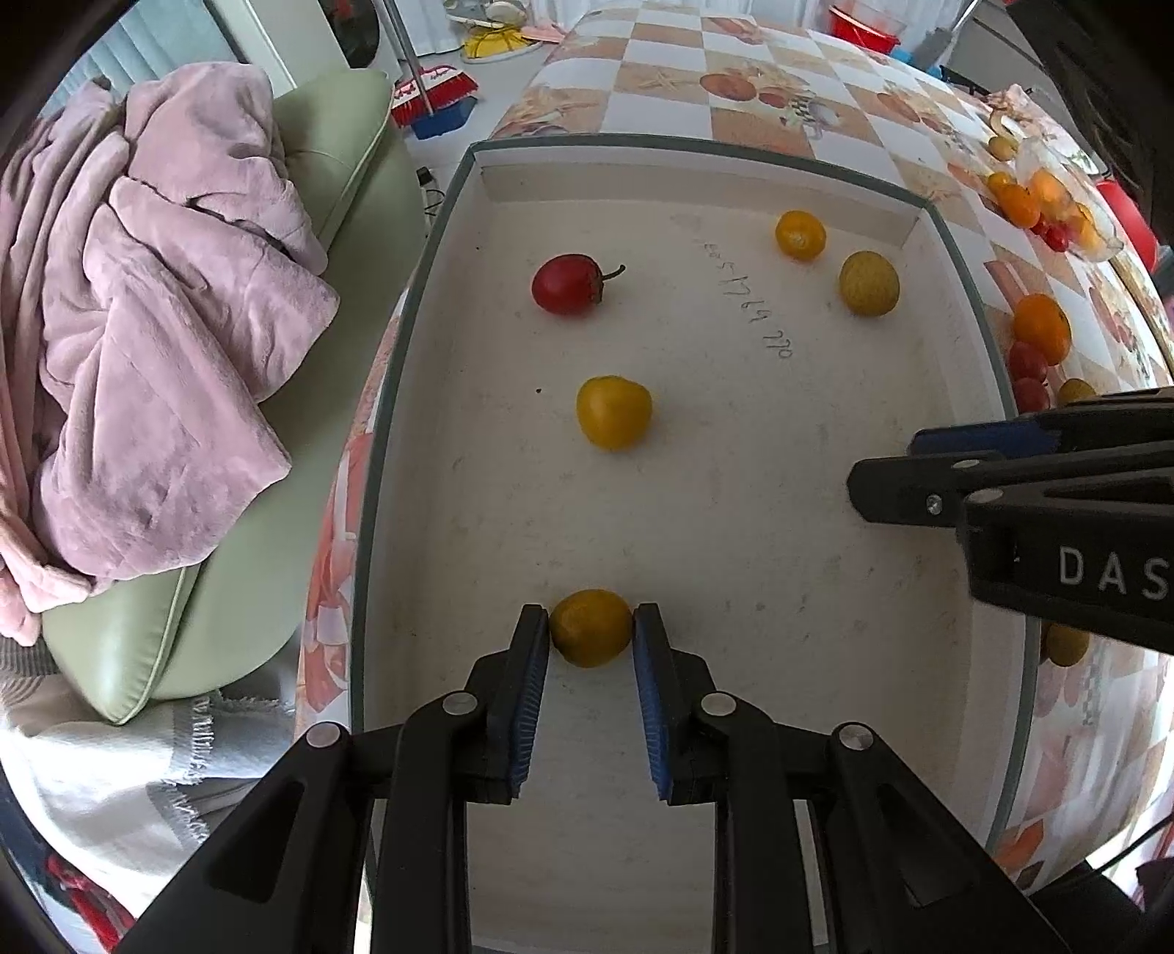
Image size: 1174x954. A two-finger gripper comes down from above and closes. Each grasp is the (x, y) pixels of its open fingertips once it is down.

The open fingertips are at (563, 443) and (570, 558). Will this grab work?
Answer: No

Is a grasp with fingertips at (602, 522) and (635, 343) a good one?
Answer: Yes

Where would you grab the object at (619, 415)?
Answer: [[543, 426], [684, 424]]

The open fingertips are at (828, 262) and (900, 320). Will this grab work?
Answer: Yes

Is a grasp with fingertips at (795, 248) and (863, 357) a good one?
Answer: No

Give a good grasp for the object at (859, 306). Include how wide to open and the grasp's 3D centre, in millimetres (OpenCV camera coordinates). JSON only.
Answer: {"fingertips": [[794, 257], [923, 334]], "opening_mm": 63, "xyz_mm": [109, -83, 145]}

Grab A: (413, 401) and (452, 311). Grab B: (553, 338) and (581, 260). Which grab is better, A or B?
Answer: B

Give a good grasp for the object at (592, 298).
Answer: [[517, 297], [621, 304]]

